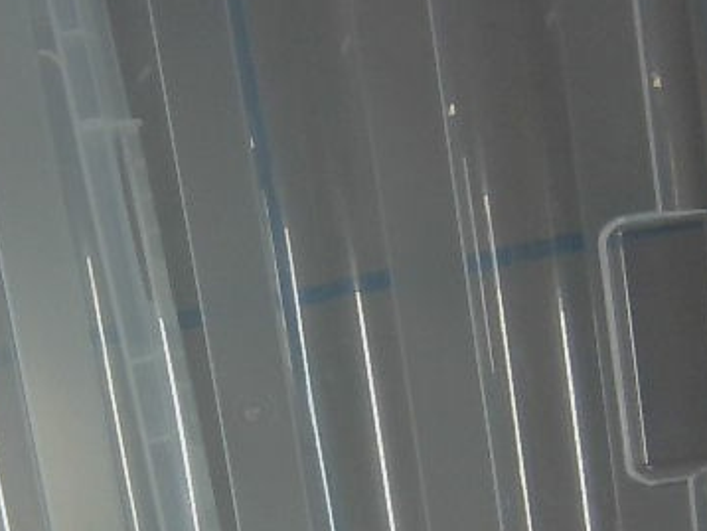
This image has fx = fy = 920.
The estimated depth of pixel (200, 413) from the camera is 465 mm.
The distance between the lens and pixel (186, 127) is 458 mm.
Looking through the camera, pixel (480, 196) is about 477 mm away.
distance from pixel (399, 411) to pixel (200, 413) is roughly 103 mm
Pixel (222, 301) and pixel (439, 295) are 111 mm apart.
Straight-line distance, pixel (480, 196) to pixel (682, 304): 119 mm.
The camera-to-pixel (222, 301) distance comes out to 465 mm.
